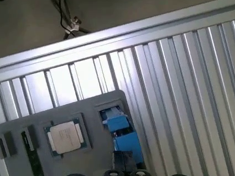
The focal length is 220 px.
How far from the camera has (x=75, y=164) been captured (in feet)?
1.074

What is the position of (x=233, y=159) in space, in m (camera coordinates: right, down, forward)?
(0.181, 0.113, 0.346)

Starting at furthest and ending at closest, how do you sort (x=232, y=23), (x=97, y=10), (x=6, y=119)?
(x=97, y=10) > (x=232, y=23) > (x=6, y=119)

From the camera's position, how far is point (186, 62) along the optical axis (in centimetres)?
34.4

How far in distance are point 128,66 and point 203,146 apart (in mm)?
170

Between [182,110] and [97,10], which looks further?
[97,10]

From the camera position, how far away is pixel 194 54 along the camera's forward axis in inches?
13.57

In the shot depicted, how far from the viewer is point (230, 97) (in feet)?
1.139

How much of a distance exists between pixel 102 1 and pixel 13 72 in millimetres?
951

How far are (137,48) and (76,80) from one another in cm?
10.7

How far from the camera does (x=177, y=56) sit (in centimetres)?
34.4

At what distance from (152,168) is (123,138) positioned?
0.189 meters

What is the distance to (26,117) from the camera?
0.323m

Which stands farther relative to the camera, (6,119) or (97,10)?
(97,10)

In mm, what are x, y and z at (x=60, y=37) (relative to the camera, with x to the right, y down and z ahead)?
(-309, -273, 1169)

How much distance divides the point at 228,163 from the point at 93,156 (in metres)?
0.211

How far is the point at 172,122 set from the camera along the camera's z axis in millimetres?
341

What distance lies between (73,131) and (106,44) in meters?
0.139

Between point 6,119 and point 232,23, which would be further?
point 232,23

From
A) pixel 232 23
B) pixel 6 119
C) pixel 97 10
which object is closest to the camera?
pixel 6 119

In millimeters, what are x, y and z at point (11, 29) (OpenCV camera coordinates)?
(-575, -315, 1147)

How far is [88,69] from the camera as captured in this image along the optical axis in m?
0.336

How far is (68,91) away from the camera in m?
0.333
